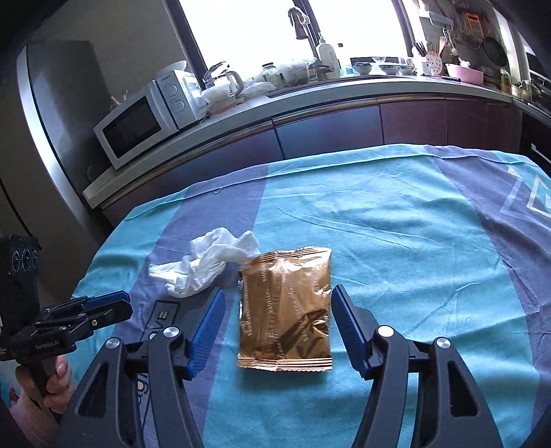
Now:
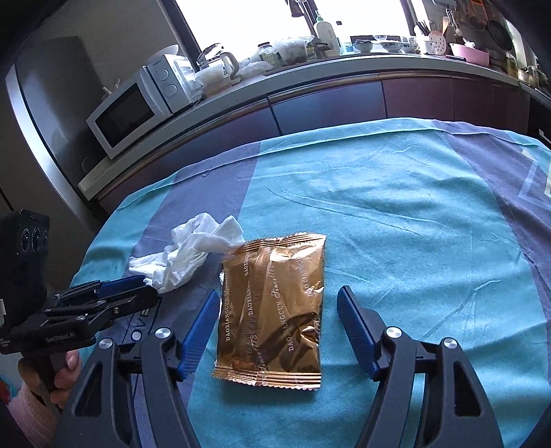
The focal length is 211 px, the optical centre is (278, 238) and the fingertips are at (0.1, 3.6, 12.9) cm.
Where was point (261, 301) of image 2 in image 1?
[280, 302]
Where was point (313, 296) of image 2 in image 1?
[323, 297]
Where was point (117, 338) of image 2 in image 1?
[129, 339]
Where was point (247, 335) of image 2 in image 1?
[269, 329]
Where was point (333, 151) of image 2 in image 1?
[335, 176]
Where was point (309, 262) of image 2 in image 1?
[319, 269]
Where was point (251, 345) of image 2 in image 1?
[272, 337]
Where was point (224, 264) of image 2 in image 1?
[242, 272]
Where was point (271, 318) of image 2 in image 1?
[289, 315]
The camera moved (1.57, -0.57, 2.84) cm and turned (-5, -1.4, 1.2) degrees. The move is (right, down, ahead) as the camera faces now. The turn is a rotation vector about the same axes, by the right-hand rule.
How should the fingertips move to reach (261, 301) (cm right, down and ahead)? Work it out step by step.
Same point in image 1: (280, 302)
Lens distortion: small
Without the rotation = (280, 302) rotated by (5, 1.4, -1.2) degrees = (286, 282)
Shift in x = 286 - 261 = 25 px
Pixels from centre = 286 - 278 = 8 px
Depth = (focal length * move right - pixels from centre * move ahead) / shift = (211 * 1.57 - 8 * 2.84) / 25 = (331.27 - 22.72) / 25 = 308.55 / 25 = 12.3 cm
Right of the camera = (x - centre x) * depth / focal length = (261 - 278) * 12.3 / 211 = -1.0 cm
Down from the camera = (y - centre y) * depth / focal length = (301 - 238) * 12.3 / 211 = 3.7 cm
From the fingertips = (right, down, depth) - fingertips = (-1.0, 3.7, 12.3) - (0.1, 3.6, 12.9) = (-1.1, 0.1, -0.6) cm
Is that point where the fingertips would close? yes
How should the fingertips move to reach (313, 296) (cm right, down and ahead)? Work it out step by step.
Same point in image 1: (323, 297)
Lens distortion: small
Without the rotation = (323, 297) rotated by (5, 1.4, -1.2) degrees = (328, 277)
Shift in y = 277 - 296 = -19 px
Pixels from centre = 277 - 238 = 39 px
Depth = (focal length * move down - pixels from centre * move ahead) / shift = (211 * (-0.57) - 39 * 2.84) / (-19) = (-120.27 - 110.76) / (-19) = -231.03 / (-19) = 12.2 cm
Right of the camera ~ 2.1 cm
Down from the camera ~ 3.5 cm
From the fingertips = (right, down, depth) - fingertips = (2.1, 3.5, 12.2) - (0.1, 3.6, 12.9) = (2.0, -0.1, -0.7) cm
Is that point where the fingertips would close? yes
